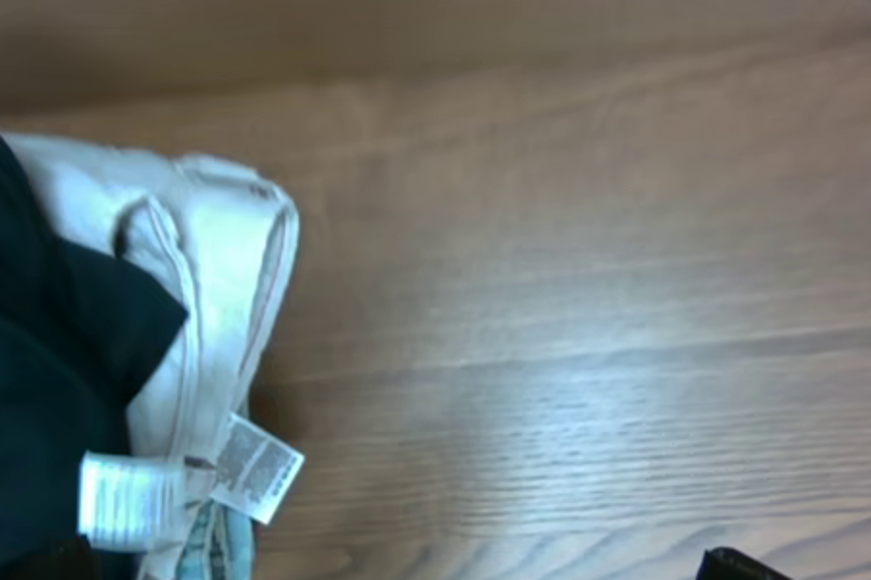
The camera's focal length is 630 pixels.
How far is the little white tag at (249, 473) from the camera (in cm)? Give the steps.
Real span: about 3.6 cm
Edges: (233, 507), (269, 434)
Span in pixels = sqrt((269 - 233)^2 + (507 - 434)^2) = 81 px
Distance from the camera = focal length * real span / span in pixels = 630 * 3.6 / 81 = 28.0 cm
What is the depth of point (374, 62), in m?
0.328
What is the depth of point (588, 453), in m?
0.316
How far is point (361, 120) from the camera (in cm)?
34.2
